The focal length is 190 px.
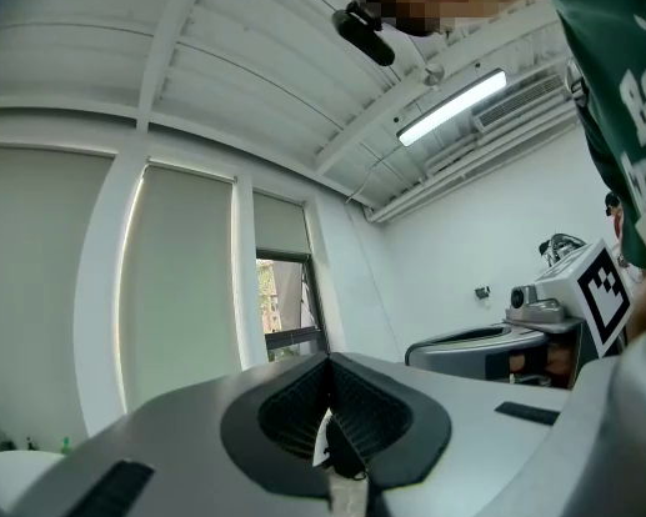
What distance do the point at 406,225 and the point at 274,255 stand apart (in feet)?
6.666

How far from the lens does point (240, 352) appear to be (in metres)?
1.132

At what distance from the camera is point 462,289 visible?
6.767 feet

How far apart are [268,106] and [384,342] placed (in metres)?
2.542

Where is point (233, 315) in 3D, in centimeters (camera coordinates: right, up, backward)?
(-62.4, -39.2, -120.6)

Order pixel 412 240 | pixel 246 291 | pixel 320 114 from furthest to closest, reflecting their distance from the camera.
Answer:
pixel 412 240 → pixel 320 114 → pixel 246 291

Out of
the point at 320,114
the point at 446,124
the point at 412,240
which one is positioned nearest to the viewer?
the point at 320,114

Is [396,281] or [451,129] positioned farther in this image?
[396,281]

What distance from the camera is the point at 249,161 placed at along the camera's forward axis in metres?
1.582

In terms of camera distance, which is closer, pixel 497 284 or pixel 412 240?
pixel 497 284

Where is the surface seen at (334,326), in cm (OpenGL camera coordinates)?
(10.3, -62.9, -167.2)

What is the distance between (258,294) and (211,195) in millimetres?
938

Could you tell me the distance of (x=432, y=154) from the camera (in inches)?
81.29

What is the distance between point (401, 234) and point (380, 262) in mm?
658

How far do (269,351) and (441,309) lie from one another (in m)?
2.177

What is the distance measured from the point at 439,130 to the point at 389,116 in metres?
0.823

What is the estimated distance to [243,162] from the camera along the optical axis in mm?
1523

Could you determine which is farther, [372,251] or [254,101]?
[372,251]

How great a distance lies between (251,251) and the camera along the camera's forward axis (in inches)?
50.84

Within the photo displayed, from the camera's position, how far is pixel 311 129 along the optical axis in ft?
5.206

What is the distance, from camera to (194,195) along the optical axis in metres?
1.303

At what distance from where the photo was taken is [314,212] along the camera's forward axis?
2023mm

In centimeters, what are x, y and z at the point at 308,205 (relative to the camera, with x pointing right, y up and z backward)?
(-17.1, 60.8, -210.8)
